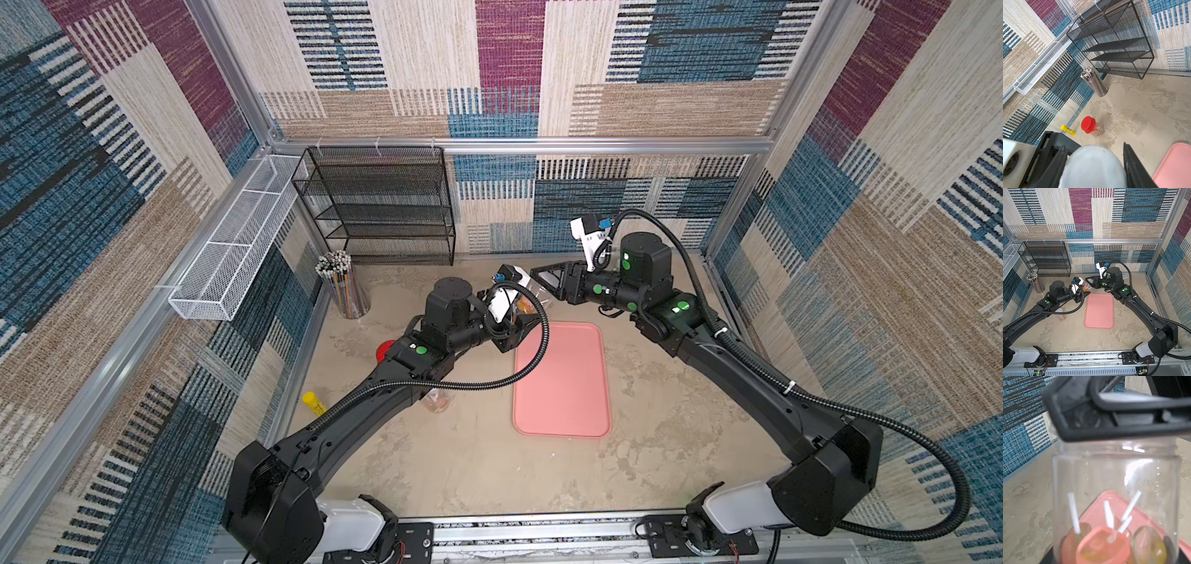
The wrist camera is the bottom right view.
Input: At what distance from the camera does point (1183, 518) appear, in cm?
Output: I'd estimate 39.6 centimeters.
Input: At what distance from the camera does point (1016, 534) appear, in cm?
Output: I'd estimate 41.8 centimeters.
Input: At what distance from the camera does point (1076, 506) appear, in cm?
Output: I'd estimate 6.9 centimeters.
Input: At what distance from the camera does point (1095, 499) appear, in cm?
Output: I'd estimate 6.6 centimeters.
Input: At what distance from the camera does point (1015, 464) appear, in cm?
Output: I'd estimate 58.0 centimeters.
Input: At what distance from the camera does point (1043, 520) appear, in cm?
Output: I'd estimate 43.3 centimeters.
